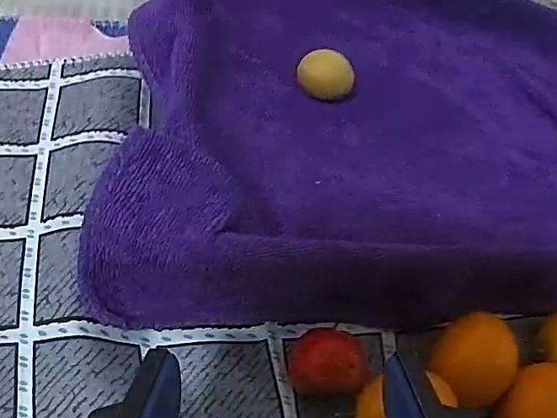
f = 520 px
Q: With y measured upward from the image's bottom edge, is the y of the red fruit seen at (x=326, y=361) greater than the y of the small yellow-green fruit seen at (x=326, y=74)?
A: no
Q: Suppose someone stood far beyond both objects, looking straight back toward the camera. Which would be nearer to them, the red fruit seen at (x=326, y=361) or the small yellow-green fruit seen at (x=326, y=74)?
A: the small yellow-green fruit
